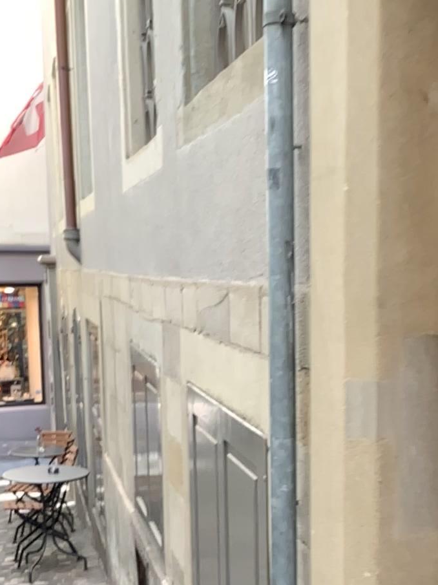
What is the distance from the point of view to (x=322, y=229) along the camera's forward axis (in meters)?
1.82

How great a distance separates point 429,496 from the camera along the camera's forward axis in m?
1.74

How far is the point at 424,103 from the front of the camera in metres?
1.72

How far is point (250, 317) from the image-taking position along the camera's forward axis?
2411mm

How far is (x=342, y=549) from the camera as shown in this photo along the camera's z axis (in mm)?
1749

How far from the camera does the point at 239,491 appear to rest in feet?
8.52

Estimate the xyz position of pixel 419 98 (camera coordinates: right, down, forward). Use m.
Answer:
(0.33, -0.31, 1.71)

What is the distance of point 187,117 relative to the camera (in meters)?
3.40

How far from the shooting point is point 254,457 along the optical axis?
7.86 feet

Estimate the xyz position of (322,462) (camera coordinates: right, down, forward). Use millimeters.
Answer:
(185, 303, 1826)

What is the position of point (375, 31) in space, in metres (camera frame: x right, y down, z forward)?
(0.25, -0.41, 1.70)

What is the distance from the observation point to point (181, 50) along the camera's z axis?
3562 millimetres
